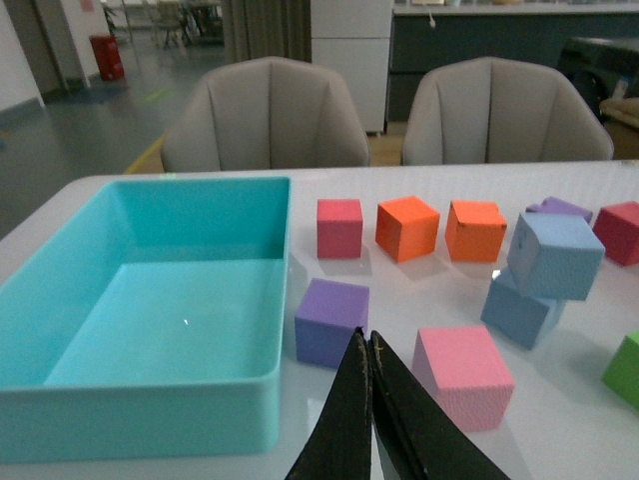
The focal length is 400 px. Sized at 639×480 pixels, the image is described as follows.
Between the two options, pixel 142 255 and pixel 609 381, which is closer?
pixel 609 381

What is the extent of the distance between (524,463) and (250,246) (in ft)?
1.281

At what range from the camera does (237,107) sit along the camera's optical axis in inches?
37.72

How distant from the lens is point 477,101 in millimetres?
970

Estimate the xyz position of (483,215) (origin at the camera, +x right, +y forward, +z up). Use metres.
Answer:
(0.210, 0.508, 0.039)

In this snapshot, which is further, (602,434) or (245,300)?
(245,300)

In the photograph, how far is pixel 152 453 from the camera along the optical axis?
30.1cm

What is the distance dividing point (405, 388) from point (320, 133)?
911mm

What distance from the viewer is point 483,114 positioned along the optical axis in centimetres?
97.9

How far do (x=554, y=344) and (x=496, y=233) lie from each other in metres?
0.148

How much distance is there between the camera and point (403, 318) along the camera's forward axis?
444 mm

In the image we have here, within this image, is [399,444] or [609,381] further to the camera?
[609,381]

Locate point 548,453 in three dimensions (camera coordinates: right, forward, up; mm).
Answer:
(182, 313, -164)

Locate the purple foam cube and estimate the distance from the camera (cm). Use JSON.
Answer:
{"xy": [329, 320], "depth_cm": 34.9}

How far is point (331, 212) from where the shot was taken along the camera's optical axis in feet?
1.696

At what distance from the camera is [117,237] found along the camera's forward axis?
51.0 cm

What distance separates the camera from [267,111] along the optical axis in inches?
38.41

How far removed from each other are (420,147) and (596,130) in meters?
0.397

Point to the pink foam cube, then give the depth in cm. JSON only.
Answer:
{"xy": [462, 375], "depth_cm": 29.9}
